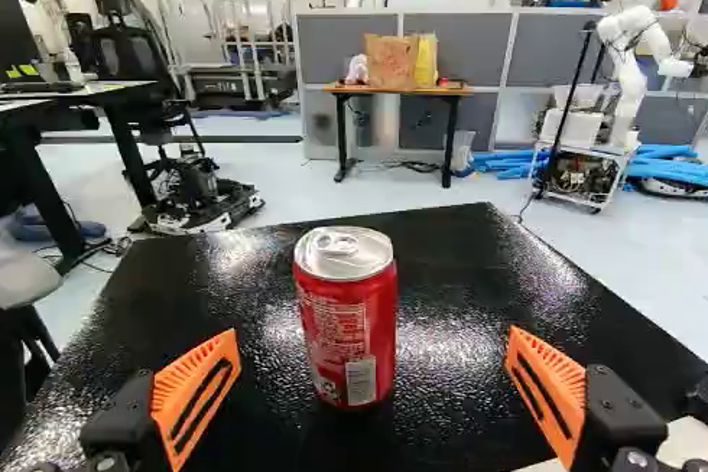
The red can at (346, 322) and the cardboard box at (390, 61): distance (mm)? 2417 mm
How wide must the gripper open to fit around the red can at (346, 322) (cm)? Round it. 5 cm
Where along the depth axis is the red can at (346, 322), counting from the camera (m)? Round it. 0.18 m
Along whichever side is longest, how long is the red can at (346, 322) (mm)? 113 mm
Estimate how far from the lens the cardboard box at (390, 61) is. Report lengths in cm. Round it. 220 cm
